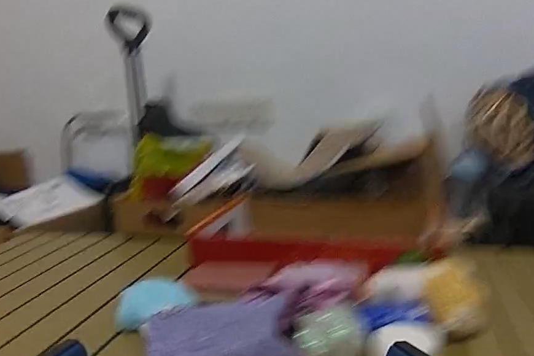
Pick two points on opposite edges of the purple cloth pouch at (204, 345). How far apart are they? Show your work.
Physical size: about 12.5 cm
Endpoints: (147, 355), (284, 332)
Size in pixels = sqrt((284 - 147)^2 + (355 - 332)^2) = 139 px
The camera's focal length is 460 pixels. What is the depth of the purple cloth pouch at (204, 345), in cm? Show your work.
Depth = focal length * physical size / size in pixels = 460 * 12.5 / 139 = 41.4 cm
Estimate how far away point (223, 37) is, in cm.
129.4
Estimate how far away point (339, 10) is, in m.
1.161
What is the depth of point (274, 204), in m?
0.777
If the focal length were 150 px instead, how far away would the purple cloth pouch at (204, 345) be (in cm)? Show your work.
Depth = focal length * physical size / size in pixels = 150 * 12.5 / 139 = 13.5 cm
